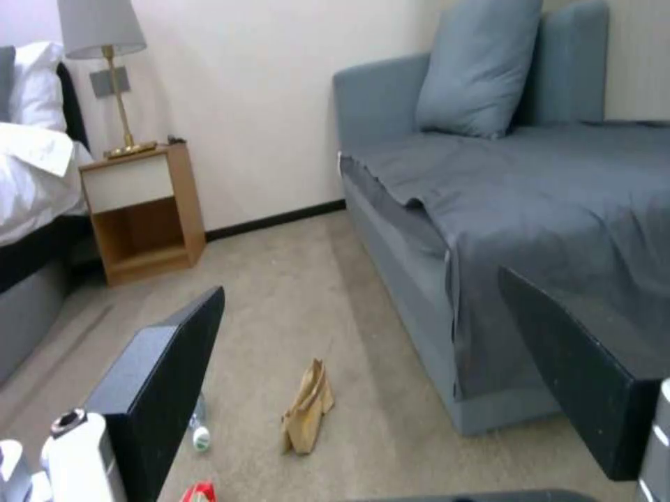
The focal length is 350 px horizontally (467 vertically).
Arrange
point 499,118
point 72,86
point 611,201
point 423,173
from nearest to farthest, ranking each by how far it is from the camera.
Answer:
point 611,201 → point 423,173 → point 499,118 → point 72,86

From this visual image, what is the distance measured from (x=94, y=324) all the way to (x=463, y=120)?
1525 millimetres

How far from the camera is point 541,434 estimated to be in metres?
0.614

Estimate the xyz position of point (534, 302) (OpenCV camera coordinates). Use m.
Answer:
(0.063, 0.013, 0.108)

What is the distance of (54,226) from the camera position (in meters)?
1.394

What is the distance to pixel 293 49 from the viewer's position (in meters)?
1.827

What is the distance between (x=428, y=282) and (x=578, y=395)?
20.01 inches

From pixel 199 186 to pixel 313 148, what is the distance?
65.2 centimetres

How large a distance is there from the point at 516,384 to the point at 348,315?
1.889 ft

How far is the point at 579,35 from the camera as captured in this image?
1053 mm

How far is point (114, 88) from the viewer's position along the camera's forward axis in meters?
1.621

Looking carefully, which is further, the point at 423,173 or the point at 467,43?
the point at 467,43

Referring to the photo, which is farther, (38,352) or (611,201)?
(38,352)

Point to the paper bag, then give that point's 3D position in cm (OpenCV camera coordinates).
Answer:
(308, 411), at (-5.5, 25.4, 70.8)

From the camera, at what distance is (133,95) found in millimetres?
1776

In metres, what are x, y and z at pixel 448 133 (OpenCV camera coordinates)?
(0.471, -0.355, 1.427)

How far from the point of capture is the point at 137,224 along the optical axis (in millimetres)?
1872

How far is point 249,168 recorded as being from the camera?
1935 millimetres
